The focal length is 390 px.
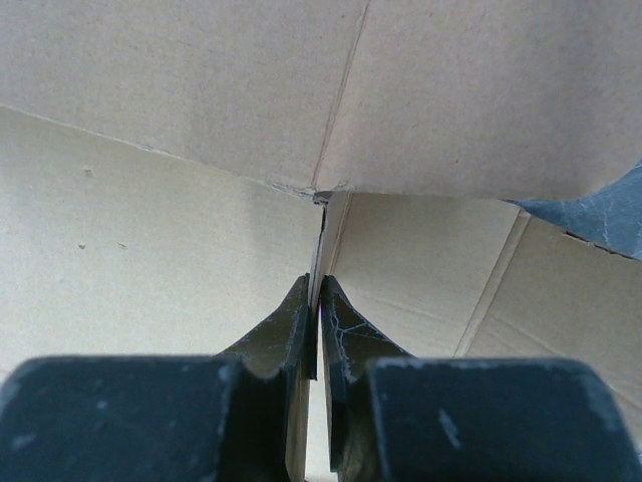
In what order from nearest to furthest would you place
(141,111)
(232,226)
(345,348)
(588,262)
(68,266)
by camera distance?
(345,348), (141,111), (588,262), (232,226), (68,266)

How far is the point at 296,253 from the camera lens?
16.4cm

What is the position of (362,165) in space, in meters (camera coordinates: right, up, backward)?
(0.011, 0.020, -0.101)

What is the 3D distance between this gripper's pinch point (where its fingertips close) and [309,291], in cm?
1.7

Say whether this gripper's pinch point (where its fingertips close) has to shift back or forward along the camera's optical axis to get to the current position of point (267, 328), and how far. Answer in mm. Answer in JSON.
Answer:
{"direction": "back", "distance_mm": 55}

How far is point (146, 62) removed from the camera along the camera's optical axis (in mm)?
103

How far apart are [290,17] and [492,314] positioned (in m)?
0.13

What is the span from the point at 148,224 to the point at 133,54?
0.09 metres

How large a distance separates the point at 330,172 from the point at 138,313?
0.477 feet

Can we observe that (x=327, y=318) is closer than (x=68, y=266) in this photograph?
Yes

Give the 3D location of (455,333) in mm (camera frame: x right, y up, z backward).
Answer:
(56, -38, -162)

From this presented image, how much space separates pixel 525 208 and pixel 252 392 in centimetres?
12.4

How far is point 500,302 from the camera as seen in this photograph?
0.501 ft

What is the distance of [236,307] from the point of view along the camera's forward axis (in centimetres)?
18.2

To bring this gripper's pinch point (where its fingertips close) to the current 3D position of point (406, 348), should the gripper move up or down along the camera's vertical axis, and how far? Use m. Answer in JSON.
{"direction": "down", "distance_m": 0.030}

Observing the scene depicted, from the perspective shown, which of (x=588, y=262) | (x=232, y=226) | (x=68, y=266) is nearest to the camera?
(x=588, y=262)

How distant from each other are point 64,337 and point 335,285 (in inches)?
6.84

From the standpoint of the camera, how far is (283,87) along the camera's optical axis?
0.330ft

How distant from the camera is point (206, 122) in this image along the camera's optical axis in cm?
10.3

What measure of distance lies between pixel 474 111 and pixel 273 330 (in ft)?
0.25

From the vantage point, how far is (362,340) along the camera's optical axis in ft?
0.28

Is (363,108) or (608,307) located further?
(608,307)

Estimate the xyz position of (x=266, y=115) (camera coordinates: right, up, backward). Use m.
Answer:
(-0.014, 0.033, -0.101)

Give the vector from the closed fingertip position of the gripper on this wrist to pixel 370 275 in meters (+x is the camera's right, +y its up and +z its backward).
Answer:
(0.022, 0.003, -0.011)

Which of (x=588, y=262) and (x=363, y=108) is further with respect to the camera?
(x=588, y=262)

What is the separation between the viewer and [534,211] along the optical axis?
13.4cm

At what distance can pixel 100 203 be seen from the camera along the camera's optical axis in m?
0.18
